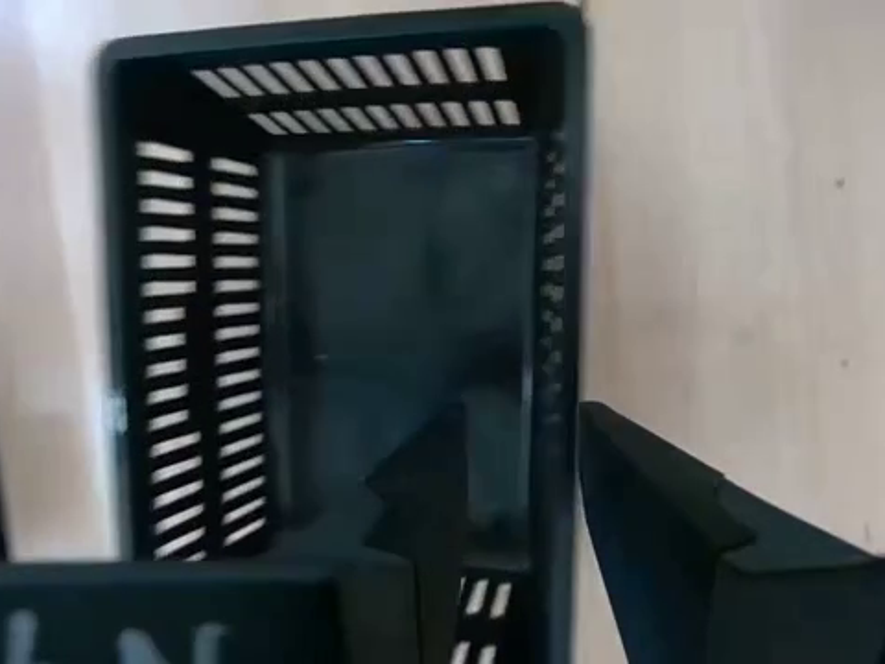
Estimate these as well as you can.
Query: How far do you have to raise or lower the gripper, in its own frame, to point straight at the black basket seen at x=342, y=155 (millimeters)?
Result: up: 42
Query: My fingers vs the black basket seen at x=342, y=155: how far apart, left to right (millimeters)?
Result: left: 52
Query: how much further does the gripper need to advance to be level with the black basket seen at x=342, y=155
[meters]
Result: 0.094
